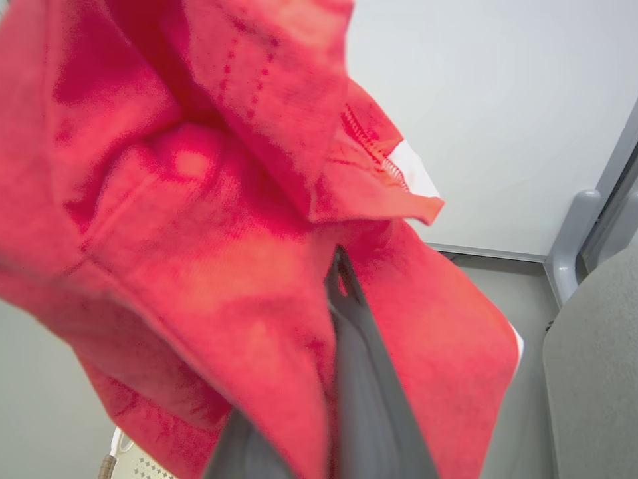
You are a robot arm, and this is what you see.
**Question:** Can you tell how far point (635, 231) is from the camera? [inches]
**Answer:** Close to 22.1 in.

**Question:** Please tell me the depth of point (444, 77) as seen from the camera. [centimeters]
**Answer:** Maybe 48.7 cm.

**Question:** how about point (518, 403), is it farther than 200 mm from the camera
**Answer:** Yes.

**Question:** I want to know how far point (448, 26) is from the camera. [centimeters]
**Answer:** Approximately 44.4 cm.

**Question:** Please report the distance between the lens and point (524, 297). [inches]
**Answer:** I'd say 26.4 in.

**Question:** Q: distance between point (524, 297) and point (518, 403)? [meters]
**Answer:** Best guess: 0.239 m.

